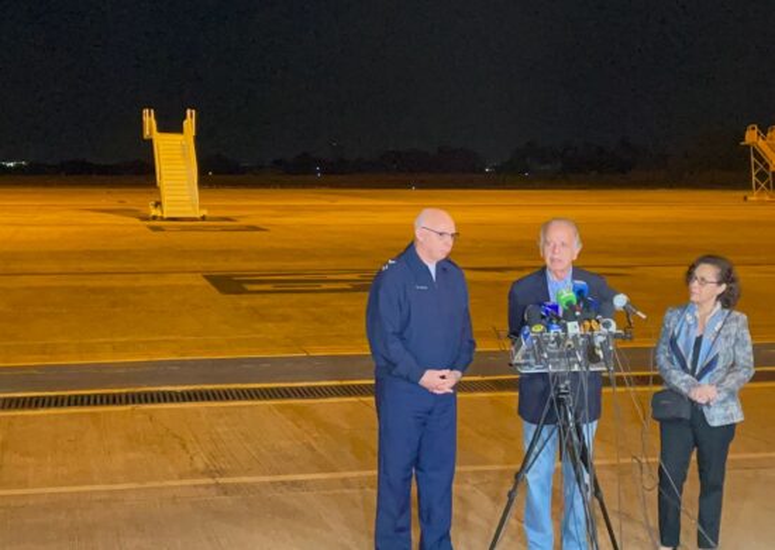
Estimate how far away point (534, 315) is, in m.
4.305
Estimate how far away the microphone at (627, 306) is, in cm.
439.1
